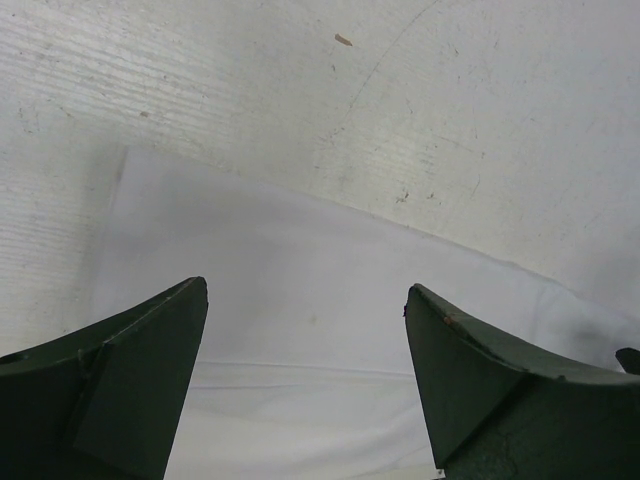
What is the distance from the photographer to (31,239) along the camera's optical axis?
0.638 ft

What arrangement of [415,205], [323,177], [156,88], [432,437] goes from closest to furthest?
[432,437], [156,88], [323,177], [415,205]

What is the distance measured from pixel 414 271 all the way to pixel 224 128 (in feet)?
0.587

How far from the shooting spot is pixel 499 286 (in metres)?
0.360

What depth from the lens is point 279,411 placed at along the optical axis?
0.289 metres

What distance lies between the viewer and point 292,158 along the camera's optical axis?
0.243m

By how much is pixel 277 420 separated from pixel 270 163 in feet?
0.615

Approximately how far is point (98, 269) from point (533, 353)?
0.209m

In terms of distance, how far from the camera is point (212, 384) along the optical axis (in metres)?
0.259

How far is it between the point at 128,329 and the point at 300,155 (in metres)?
0.172

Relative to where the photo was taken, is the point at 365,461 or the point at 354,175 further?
the point at 365,461

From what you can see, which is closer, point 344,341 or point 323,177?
point 323,177

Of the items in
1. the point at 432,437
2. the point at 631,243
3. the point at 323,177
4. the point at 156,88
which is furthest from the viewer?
the point at 631,243

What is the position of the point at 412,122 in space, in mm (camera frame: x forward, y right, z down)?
(273, 66, -85)

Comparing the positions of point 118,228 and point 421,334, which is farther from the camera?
point 118,228

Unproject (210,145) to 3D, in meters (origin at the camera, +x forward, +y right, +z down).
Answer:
(0.220, -0.060, -0.055)

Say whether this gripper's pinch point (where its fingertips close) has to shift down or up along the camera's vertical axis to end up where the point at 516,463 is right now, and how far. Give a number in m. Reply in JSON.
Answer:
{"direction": "down", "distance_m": 0.021}

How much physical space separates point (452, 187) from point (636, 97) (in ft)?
0.778

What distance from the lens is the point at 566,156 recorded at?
0.354 metres

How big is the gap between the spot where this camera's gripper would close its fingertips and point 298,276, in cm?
11.7

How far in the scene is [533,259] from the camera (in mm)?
372

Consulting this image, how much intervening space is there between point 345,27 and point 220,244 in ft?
0.493

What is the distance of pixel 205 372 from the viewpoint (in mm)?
255

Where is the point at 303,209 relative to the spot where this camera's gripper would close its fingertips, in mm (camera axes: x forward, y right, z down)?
(105, -4, -40)

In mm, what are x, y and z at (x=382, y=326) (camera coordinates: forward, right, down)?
(311, 51, 65)

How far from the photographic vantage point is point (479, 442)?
8.0 centimetres

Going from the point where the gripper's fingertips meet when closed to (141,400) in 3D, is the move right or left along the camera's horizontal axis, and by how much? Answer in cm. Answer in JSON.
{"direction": "left", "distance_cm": 3.9}
